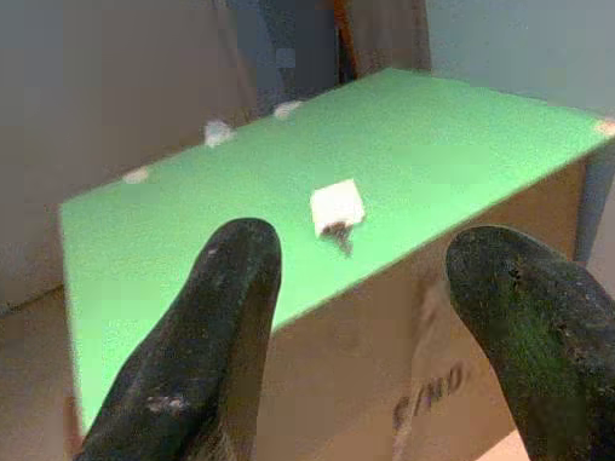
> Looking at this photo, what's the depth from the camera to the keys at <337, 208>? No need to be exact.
around 49 centimetres
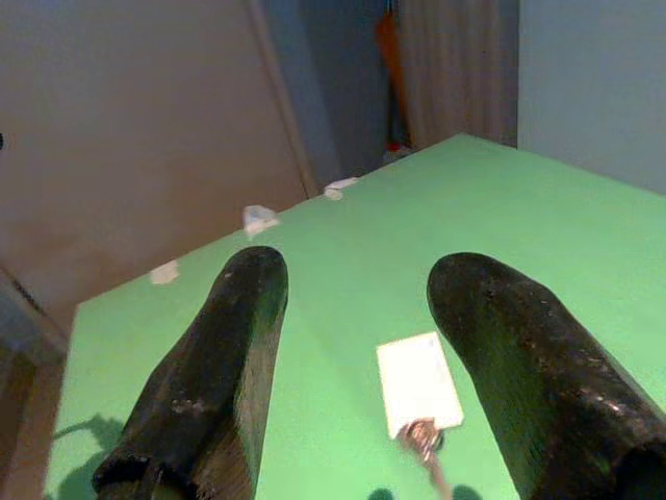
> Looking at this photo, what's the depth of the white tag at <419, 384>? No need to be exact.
around 32 centimetres
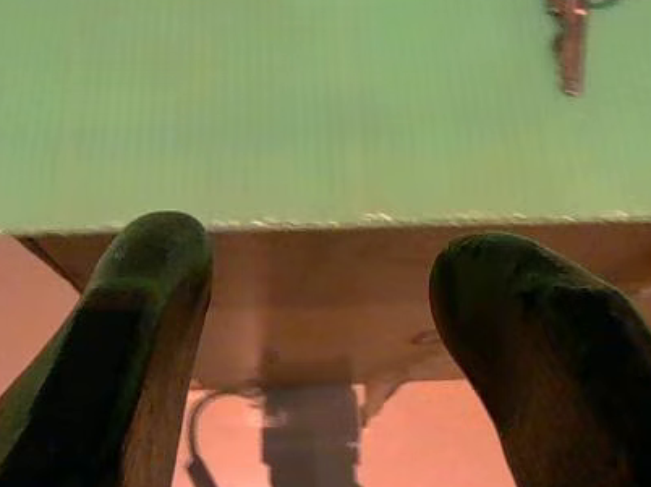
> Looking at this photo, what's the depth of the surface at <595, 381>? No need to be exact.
around 7 centimetres
